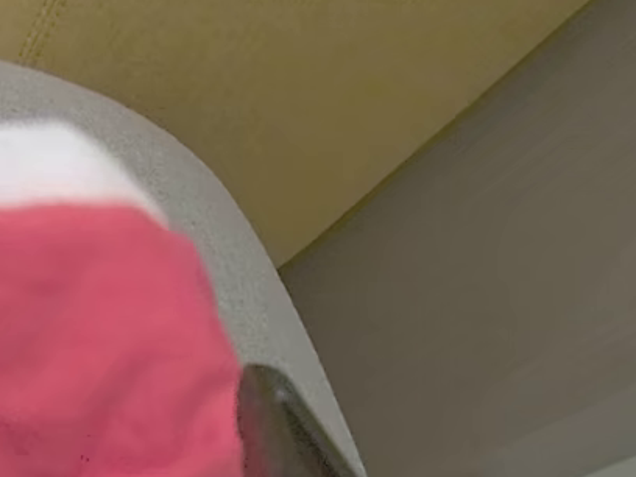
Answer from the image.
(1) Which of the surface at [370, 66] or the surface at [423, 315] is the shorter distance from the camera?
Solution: the surface at [370, 66]
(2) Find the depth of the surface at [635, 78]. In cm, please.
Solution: 49.6 centimetres
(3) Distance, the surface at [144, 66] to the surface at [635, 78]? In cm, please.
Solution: 27.4 centimetres
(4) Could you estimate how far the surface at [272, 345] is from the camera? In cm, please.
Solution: 26.7 centimetres
